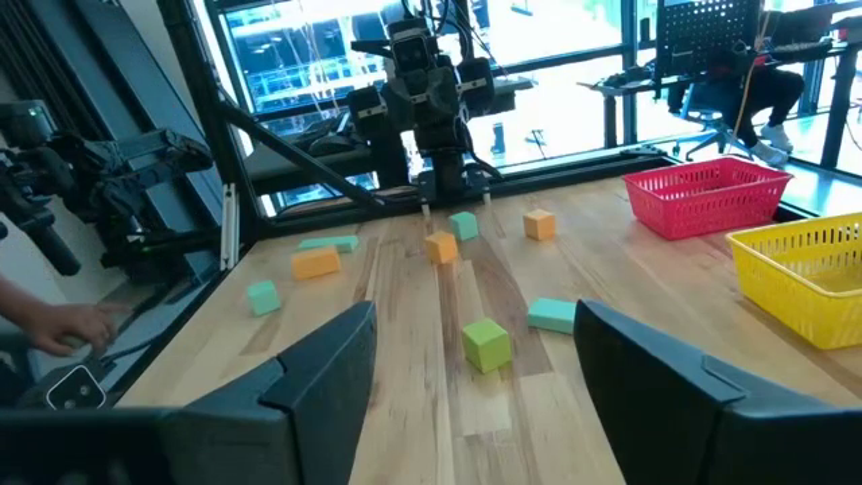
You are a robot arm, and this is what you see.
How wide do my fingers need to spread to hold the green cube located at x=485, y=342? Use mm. Around 39 millimeters across.
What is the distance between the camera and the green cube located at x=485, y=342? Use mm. Somewhere near 355 millimeters.
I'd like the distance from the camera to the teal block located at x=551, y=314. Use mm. It's roughly 399 millimeters from the lens.
